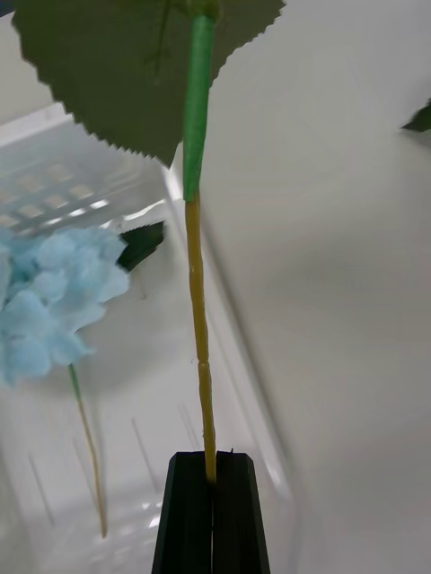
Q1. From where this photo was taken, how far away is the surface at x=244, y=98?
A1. About 0.343 m from the camera.

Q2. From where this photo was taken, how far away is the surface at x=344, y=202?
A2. About 0.337 m from the camera.

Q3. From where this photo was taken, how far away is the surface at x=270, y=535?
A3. About 0.334 m from the camera.

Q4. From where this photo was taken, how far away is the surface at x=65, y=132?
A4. About 0.239 m from the camera.

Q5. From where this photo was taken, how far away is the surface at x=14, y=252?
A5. About 0.289 m from the camera.

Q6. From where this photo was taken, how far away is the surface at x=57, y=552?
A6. About 0.334 m from the camera.

